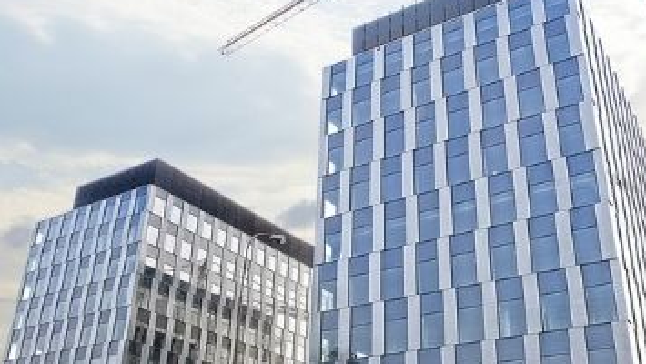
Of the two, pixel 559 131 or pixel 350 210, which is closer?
pixel 559 131

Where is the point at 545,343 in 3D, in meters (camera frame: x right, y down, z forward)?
(13.56, 9.86, 44.03)

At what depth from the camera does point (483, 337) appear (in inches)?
1836

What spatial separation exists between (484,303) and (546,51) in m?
19.5

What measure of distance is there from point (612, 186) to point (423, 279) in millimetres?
14571

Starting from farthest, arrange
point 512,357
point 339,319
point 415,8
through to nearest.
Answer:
point 415,8 → point 339,319 → point 512,357

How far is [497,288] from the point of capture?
47.7 meters

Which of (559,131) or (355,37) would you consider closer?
(559,131)

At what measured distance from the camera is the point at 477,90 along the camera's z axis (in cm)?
5612

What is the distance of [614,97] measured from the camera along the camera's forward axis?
202 feet

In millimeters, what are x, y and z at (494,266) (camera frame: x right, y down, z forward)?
(11448, 5664, 48664)

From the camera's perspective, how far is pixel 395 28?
67.4 metres

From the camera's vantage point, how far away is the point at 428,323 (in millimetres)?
49715

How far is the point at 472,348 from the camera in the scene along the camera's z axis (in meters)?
46.9

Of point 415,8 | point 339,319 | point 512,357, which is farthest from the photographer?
point 415,8

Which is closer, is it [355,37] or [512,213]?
[512,213]

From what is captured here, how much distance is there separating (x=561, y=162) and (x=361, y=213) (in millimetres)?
16480

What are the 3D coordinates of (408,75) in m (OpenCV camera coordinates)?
(7.14, -8.85, 61.41)

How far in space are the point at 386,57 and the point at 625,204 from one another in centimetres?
2381

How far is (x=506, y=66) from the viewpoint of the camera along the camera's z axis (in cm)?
5537

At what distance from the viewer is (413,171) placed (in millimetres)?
56717

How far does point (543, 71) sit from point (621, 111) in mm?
15384

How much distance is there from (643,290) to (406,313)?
56.8 ft
